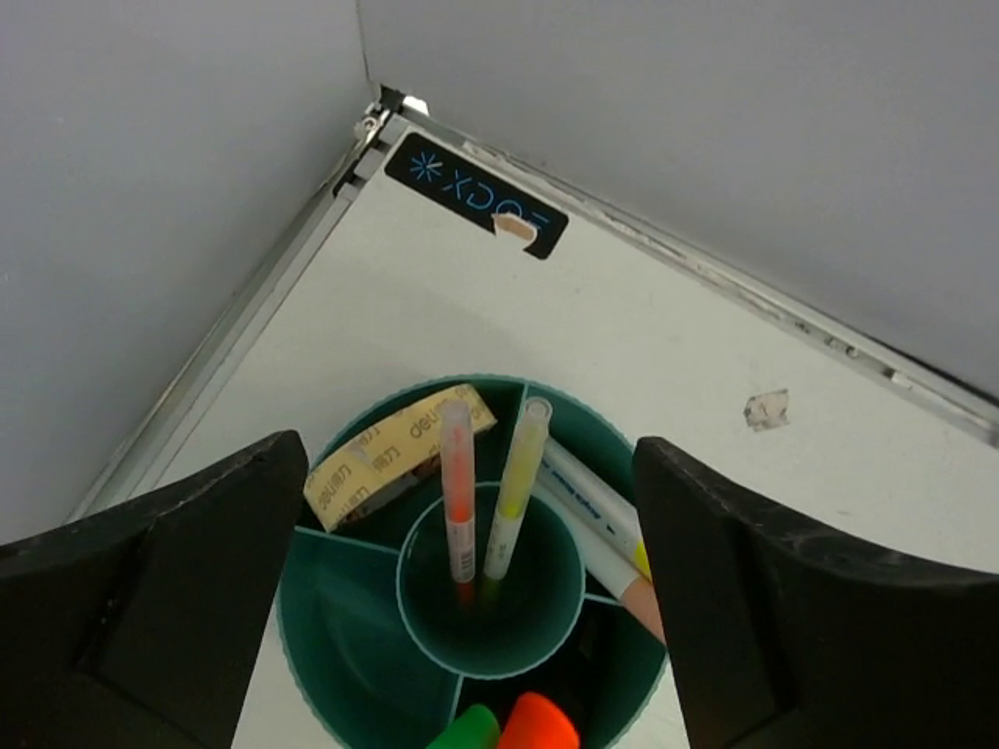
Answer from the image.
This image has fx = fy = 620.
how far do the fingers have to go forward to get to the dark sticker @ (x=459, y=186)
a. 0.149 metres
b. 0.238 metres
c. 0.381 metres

b

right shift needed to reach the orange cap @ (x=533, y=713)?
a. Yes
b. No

a

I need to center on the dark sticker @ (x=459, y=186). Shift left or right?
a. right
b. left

b

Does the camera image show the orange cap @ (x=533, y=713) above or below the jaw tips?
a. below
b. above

a

